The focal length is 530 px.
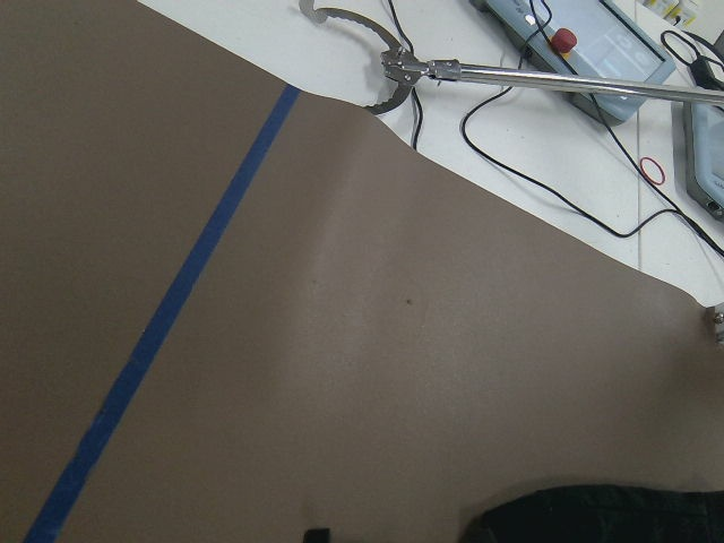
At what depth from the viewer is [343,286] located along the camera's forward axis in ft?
1.00

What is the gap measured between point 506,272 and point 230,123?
0.668 feet

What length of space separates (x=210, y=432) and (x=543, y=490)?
18.7cm

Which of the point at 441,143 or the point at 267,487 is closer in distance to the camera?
the point at 267,487

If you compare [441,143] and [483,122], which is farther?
[483,122]

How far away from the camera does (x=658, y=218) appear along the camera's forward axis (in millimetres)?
637

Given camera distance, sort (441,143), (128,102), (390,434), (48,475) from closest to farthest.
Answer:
(48,475), (390,434), (128,102), (441,143)

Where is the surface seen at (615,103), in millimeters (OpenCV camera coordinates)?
(317, -214, 657)

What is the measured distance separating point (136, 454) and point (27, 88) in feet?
0.67

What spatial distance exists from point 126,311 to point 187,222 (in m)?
0.06

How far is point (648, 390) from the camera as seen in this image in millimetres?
360

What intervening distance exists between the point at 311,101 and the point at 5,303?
8.58 inches

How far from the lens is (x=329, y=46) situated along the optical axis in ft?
1.78

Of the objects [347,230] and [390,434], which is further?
[347,230]

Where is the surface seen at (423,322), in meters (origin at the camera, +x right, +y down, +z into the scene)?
(0.037, 0.029, 0.315)

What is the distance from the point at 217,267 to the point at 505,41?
0.55 metres

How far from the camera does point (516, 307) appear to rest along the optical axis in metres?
0.35

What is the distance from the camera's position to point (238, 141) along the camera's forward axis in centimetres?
32.0

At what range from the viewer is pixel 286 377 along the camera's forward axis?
269mm

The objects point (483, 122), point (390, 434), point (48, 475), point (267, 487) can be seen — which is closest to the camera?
point (48, 475)

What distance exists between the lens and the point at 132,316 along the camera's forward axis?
253 millimetres

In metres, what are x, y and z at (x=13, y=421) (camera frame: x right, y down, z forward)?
(-0.145, 0.061, 0.217)

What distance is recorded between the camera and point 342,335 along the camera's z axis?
0.29 m
